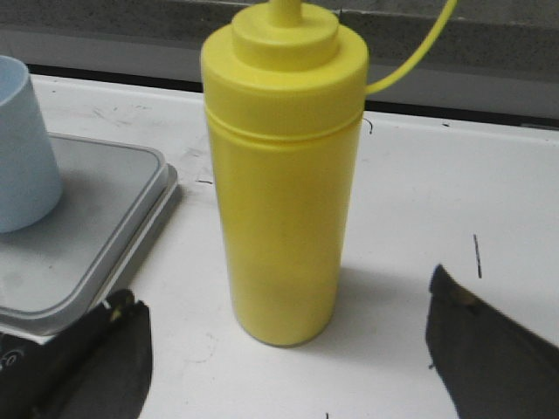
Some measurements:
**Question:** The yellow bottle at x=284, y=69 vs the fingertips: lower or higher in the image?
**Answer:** higher

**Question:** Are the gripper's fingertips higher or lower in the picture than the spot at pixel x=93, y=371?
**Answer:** higher

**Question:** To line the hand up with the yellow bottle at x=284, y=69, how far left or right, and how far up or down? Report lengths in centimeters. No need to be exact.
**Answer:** left by 0, up by 6

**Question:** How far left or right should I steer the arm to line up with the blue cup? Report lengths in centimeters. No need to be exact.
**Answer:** left by 14

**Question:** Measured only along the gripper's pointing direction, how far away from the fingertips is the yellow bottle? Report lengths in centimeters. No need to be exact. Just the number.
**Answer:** 5

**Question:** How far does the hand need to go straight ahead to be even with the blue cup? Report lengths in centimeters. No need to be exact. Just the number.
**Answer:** 13

